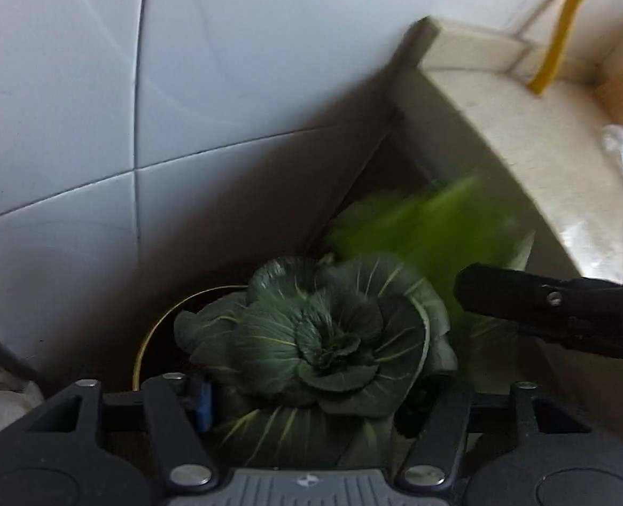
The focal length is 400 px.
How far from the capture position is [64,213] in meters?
0.224

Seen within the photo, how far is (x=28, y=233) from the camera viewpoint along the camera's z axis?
21.5cm

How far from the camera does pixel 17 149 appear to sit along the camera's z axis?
166 mm

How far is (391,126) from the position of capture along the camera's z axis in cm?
34.1

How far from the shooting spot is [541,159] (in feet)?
0.905

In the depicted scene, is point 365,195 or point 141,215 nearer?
point 141,215

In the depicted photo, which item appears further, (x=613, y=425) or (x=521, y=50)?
(x=521, y=50)

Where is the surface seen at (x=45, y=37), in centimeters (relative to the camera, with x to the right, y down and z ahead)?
(-12.0, -9.9, 13.0)

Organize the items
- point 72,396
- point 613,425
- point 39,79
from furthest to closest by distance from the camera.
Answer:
point 613,425, point 39,79, point 72,396

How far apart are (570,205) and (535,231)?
2.12 inches

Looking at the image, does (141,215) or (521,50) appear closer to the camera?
(141,215)

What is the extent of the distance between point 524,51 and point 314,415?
0.411 m

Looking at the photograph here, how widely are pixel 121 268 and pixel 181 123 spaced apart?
151mm

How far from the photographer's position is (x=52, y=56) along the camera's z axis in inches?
5.52

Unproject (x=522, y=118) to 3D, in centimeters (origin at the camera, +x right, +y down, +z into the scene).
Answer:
(18.6, -12.0, 30.2)

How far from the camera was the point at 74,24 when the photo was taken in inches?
5.31

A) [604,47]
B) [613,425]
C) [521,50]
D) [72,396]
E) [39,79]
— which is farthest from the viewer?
[604,47]

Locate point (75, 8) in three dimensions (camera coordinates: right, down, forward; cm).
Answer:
(-10.4, -11.0, 12.8)

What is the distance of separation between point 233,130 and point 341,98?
8.9cm

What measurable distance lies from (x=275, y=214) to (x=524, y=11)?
328 mm

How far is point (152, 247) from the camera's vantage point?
1.037 ft

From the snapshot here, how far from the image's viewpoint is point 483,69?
32.1 cm

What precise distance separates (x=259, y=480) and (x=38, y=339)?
0.363m
